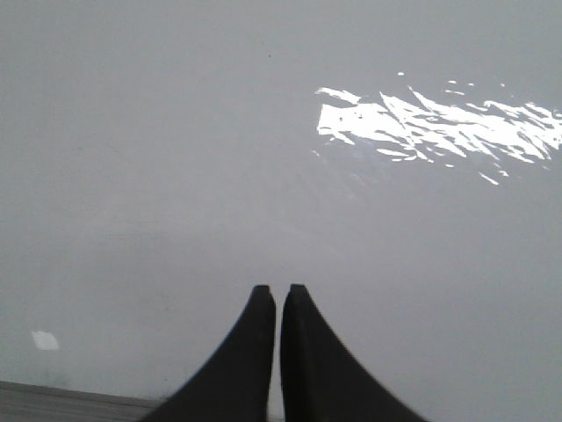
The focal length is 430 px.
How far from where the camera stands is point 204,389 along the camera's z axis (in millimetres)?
68

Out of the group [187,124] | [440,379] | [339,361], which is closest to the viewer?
[339,361]

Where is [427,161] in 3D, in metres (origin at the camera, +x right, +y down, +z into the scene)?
(0.072, -0.016, 0.216)

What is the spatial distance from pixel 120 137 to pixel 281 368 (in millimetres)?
154

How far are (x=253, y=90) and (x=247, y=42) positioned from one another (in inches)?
1.08

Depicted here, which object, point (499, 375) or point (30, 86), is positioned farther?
point (30, 86)

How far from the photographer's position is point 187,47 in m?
0.23

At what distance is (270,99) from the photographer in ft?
0.73

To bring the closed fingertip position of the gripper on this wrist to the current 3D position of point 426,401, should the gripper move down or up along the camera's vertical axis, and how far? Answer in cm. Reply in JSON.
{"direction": "down", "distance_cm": 5.6}

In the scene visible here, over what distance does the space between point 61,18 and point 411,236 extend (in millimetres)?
212

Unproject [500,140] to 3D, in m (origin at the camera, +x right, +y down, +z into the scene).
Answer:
(0.110, -0.027, 0.219)

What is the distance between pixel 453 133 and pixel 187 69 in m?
0.14

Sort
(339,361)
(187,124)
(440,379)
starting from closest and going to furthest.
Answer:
(339,361) < (440,379) < (187,124)

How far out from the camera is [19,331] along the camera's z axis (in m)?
0.19

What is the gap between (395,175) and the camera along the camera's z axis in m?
0.21

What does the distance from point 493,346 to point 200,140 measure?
6.54 inches

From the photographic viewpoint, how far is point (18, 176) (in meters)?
0.21

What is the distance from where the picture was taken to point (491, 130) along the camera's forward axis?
0.22 metres

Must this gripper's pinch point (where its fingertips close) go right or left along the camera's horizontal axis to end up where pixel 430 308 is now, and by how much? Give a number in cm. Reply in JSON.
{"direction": "right", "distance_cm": 6.8}

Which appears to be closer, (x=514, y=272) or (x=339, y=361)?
(x=339, y=361)

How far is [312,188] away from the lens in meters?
0.21

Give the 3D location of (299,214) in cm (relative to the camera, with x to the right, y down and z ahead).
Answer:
(0.8, 1.0, 20.8)

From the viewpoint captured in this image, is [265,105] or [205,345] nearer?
[205,345]

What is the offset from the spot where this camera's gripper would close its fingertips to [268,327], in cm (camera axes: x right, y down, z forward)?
(-0.2, -0.6, -2.7)

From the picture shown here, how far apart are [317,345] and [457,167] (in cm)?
16.0

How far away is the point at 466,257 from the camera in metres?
0.20

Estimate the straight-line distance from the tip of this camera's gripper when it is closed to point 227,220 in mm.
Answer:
97
